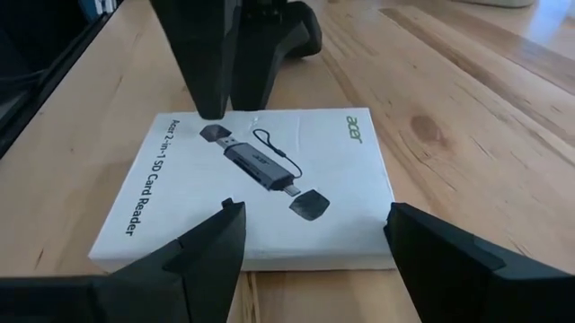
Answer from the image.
Work out whether the surface at (512, 307) or the surface at (301, 74) is the more distant one. the surface at (301, 74)
Estimate the distance from the camera to the surface at (266, 184). 12.2 cm
How far is the surface at (195, 286) to the surface at (537, 101)? 25.4 cm
